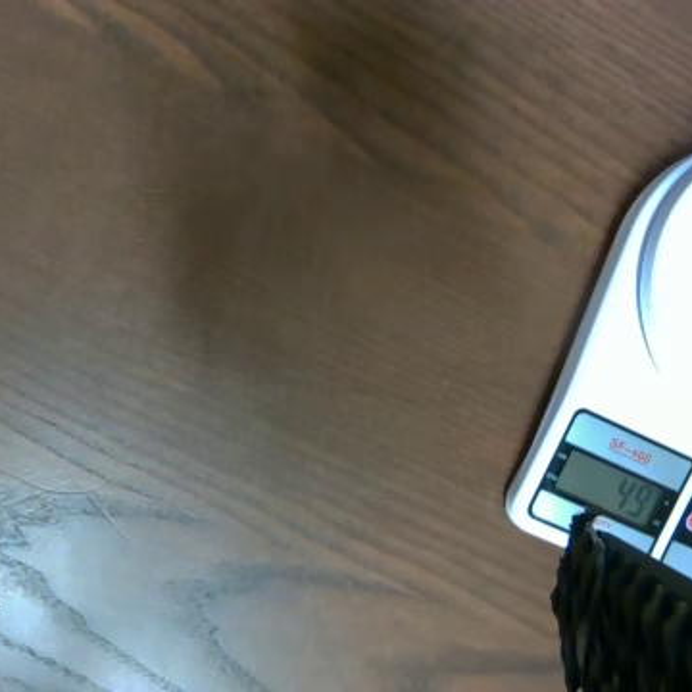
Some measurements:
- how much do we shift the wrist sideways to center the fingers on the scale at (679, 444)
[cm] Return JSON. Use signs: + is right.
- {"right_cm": 18.7}
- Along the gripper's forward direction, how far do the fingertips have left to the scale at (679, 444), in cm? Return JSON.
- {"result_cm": 16.7}
